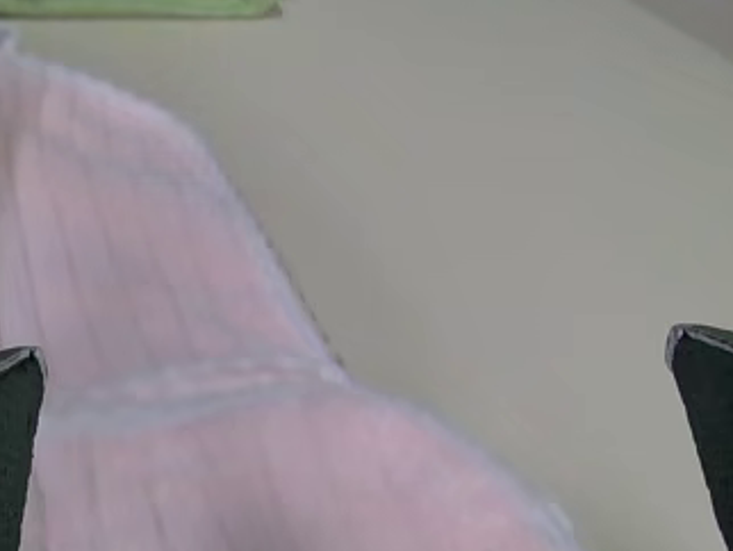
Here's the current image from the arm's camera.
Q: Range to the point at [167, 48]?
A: around 404 mm
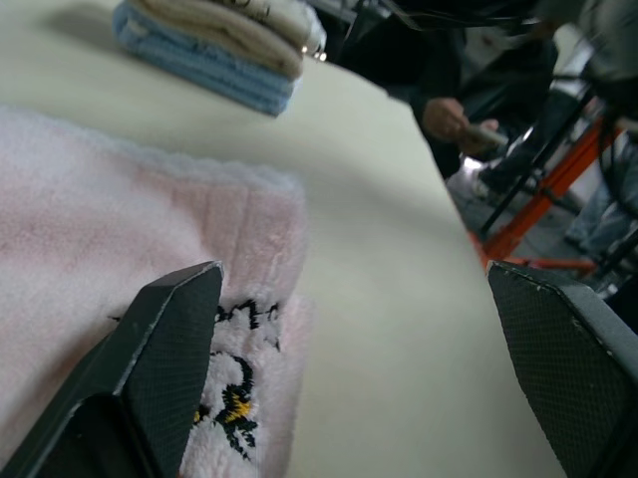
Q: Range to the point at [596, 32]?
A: around 213 mm
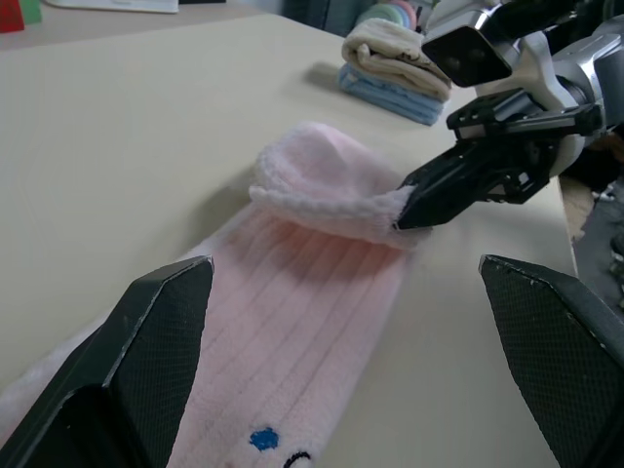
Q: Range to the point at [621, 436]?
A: around 56 mm
